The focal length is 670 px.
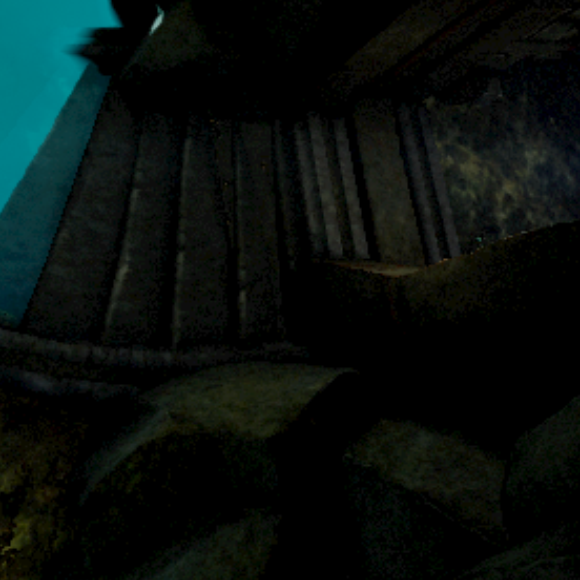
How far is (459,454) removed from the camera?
5097 millimetres

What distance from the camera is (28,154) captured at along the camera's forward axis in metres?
7.73

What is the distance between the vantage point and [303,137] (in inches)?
288

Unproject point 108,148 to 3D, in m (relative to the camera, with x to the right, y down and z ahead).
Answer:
(-2.14, -1.69, 7.65)

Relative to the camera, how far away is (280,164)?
291 inches

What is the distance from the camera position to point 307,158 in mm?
7276

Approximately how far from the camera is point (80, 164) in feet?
24.6

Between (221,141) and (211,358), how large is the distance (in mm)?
2440

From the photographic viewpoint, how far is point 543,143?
925 cm

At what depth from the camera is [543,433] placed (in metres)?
3.19

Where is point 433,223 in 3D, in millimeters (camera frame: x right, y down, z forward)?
(1655, -824, 7861)

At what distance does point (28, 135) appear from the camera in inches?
306

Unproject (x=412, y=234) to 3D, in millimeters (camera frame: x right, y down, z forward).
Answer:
(1364, -681, 7611)
